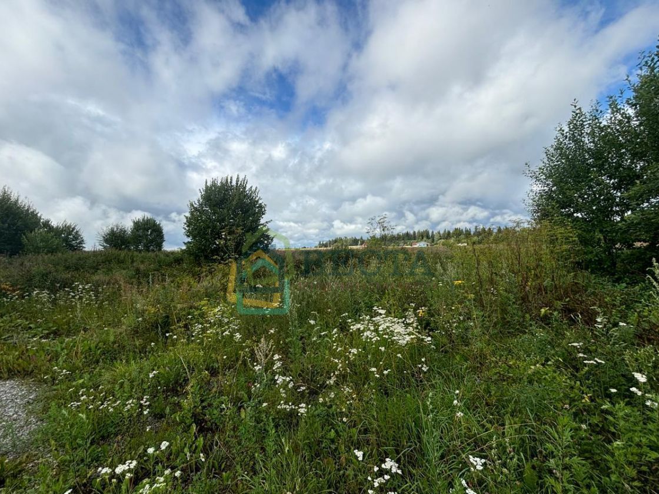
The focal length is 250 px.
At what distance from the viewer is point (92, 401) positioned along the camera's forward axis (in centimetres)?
273

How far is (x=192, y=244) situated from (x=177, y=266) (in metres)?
2.00

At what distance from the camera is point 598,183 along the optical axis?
283 inches

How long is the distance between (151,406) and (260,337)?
158cm

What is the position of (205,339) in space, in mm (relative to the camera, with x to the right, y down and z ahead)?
(-1960, 1461, 3800)

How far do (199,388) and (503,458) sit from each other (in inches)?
114

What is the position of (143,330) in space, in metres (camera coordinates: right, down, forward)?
(-3.47, 1.57, 4.48)

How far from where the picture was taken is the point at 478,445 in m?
1.86

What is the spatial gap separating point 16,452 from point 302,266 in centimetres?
1046

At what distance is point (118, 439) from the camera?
2207 mm

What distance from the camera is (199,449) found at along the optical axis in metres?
1.97

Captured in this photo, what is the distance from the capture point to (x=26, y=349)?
4.02 m

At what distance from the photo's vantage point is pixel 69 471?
185 cm

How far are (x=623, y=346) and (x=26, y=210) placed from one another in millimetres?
30317

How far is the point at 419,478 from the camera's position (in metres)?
1.74

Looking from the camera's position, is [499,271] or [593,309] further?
[499,271]

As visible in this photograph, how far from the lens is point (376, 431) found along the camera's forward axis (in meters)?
2.11

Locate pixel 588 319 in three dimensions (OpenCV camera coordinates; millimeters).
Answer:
(3318, 936, 3232)

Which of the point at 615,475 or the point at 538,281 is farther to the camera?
the point at 538,281

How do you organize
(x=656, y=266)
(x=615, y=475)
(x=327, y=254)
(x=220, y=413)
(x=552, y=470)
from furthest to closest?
(x=327, y=254), (x=656, y=266), (x=220, y=413), (x=552, y=470), (x=615, y=475)

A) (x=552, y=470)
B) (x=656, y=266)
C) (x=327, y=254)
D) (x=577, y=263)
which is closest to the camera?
(x=552, y=470)

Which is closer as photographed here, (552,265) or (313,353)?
(313,353)

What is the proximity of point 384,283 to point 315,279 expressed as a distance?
2.24 meters
